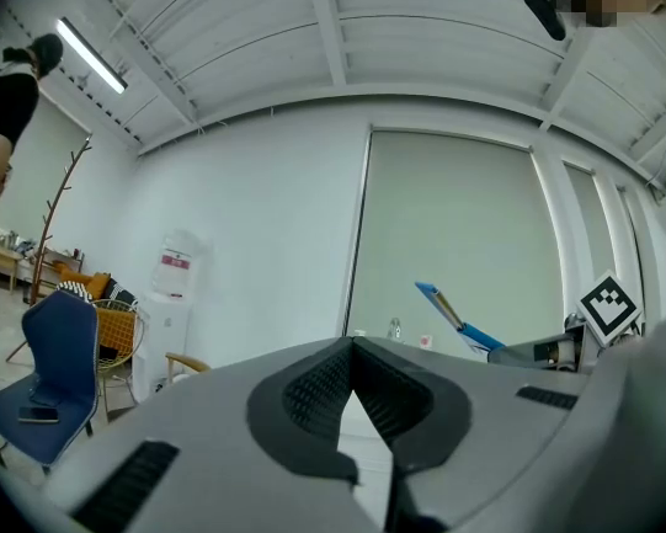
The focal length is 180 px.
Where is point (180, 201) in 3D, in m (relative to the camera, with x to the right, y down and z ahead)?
(-1.526, -0.608, 1.514)

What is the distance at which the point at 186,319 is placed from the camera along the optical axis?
3.776 feet

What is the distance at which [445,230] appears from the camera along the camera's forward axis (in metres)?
1.051

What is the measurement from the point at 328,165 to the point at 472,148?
1.197 m

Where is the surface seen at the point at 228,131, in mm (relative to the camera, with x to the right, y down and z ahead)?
(-1172, -1435, 1594)

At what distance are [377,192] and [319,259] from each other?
0.630 metres

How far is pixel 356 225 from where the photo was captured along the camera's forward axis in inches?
44.61

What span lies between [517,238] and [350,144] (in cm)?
136.6

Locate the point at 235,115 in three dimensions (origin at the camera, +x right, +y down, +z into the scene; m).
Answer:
(-1.046, -1.532, 1.465)

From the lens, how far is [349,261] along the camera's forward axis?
1050 millimetres

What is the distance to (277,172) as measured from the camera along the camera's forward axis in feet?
4.140

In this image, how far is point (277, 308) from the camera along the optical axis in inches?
41.11

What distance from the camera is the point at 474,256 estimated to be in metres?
0.979

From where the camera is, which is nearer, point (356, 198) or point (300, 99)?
point (356, 198)

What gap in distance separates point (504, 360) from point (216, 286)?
4.692ft

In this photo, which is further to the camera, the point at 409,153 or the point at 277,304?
the point at 409,153

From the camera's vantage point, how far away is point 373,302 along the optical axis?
107.8 cm

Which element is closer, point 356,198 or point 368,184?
point 356,198

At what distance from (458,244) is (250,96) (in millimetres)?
2333

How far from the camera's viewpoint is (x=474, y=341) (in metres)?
0.195

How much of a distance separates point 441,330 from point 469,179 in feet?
3.567
